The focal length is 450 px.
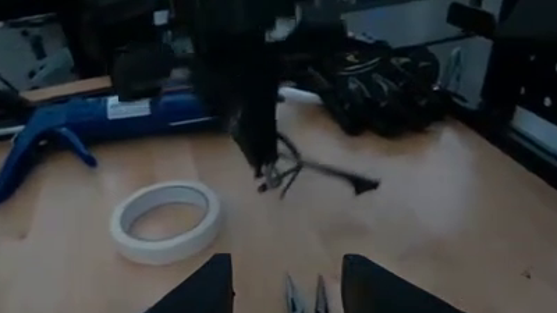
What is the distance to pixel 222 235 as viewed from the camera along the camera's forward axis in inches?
15.38

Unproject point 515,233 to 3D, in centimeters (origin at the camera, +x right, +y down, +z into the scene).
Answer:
(18.8, 6.2, 36.7)

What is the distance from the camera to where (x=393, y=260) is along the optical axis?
35.0cm

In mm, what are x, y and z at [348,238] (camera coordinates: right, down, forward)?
(58, 69, 376)

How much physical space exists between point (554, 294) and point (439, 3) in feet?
8.60

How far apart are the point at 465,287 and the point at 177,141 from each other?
1.187 feet

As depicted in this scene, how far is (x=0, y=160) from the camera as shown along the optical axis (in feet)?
1.79

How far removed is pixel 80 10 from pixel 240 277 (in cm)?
80.2

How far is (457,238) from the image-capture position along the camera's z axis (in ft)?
1.20

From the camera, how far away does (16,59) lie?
3.23 meters

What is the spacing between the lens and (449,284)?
32.6cm

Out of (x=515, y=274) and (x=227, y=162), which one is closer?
(x=515, y=274)

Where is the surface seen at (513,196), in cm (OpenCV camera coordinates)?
(20.5, 3.6, 40.7)

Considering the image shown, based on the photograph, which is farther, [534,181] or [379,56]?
[379,56]

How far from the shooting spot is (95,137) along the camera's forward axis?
0.54 meters

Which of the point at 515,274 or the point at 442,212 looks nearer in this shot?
the point at 515,274

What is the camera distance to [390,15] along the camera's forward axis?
2.50 meters

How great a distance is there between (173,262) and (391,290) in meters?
0.31

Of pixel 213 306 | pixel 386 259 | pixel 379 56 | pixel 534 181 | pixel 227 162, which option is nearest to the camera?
pixel 213 306

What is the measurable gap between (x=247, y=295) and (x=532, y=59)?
340 mm

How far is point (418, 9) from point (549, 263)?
8.151ft

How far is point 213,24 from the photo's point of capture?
305 mm

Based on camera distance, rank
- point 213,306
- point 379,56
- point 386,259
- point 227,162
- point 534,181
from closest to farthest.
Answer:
point 213,306 → point 386,259 → point 534,181 → point 227,162 → point 379,56
